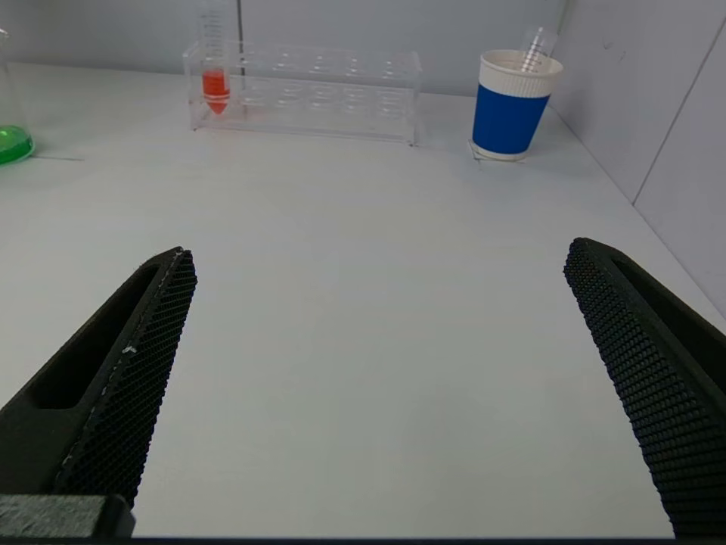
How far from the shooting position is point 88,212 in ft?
1.240

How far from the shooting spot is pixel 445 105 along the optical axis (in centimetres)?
63.2

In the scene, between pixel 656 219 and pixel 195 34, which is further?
pixel 195 34

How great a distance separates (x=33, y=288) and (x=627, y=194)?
49.7cm

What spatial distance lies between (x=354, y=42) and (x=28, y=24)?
0.426 metres

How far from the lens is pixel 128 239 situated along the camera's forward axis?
354 millimetres

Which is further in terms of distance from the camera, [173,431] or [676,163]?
[676,163]

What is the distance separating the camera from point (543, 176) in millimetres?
492

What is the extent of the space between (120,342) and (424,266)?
0.282 m

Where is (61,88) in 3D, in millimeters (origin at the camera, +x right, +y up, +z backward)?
(-366, 223, -582)

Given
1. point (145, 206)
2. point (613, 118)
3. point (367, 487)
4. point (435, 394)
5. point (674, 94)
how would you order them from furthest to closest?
point (613, 118), point (674, 94), point (145, 206), point (435, 394), point (367, 487)

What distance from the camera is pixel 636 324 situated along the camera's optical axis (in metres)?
0.094

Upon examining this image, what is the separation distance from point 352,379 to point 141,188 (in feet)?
0.869

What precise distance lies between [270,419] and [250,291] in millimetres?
102

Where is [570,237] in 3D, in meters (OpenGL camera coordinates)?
(0.169, 0.028, -0.408)

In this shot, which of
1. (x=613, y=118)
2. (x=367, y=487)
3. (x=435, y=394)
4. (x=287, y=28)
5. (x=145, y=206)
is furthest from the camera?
(x=287, y=28)

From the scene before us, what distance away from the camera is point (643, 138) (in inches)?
17.86

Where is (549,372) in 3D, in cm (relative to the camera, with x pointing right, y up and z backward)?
(10.8, -5.8, -28.9)

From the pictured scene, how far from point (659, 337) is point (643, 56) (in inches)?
18.73

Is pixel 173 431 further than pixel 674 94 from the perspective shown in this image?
No

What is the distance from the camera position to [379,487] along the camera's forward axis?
0.223 metres

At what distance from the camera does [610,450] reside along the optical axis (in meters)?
0.250

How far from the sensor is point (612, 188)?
1.590ft
